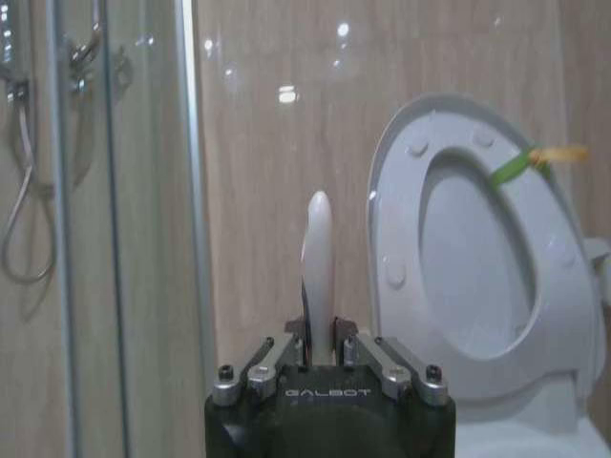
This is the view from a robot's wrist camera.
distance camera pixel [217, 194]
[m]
0.950 meters.

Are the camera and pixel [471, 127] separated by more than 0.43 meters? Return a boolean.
true

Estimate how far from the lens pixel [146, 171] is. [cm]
I'd say 68.5 centimeters.

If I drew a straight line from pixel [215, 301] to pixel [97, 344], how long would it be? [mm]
roughly 434 millimeters

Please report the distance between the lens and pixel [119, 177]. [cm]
58.4 centimeters from the camera.

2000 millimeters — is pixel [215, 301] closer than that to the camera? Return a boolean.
true

